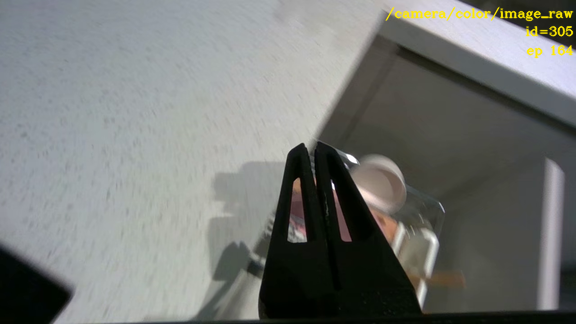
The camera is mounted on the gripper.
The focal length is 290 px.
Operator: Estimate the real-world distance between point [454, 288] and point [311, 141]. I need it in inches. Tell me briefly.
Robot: roughly 17.0 in
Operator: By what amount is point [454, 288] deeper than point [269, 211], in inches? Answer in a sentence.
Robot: Point [454, 288] sits 10.1 in further back.
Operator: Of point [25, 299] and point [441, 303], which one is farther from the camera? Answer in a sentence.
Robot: Point [441, 303] is deeper.
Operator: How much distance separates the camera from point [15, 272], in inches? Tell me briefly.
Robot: Approximately 8.9 in.
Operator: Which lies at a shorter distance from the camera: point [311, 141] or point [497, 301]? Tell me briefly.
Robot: Should be point [311, 141].
